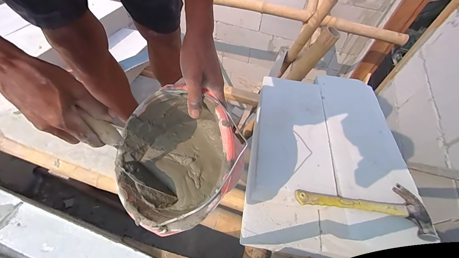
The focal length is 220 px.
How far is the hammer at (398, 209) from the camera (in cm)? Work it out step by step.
Edges: (294, 190), (436, 231)
Real size across the view ≈ 34.9 cm
Size in pixels = sqrt((436 - 294)^2 + (231 - 190)^2) = 148 px
Distance from the camera = focal length * real size / size in pixels = 220 * 34.9 / 148 = 51.9 cm
